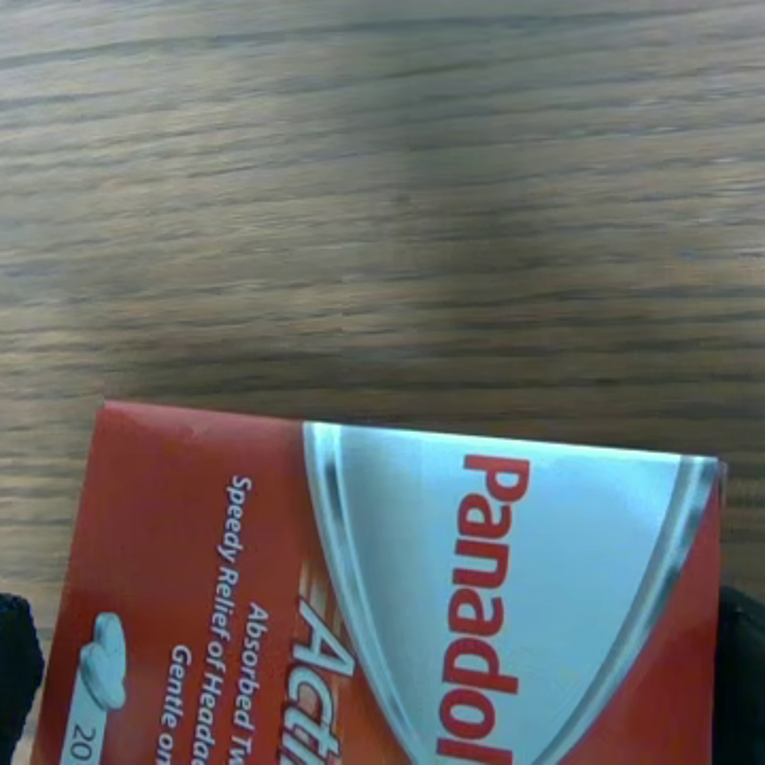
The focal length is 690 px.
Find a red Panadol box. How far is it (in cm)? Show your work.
Position in the image: (368, 596)
Edge pixels: (66, 582), (715, 620)
Size in pixels = √((715 - 66)² + (620 - 582)²) = 650 px
Actual size ≈ 8.2 cm
Depth = focal length × actual size / size in pixels = 690 × 8.2 / 650 = 8.7 cm
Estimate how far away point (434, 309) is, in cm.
12.8
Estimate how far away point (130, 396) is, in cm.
13.6
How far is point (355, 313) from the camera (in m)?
0.13
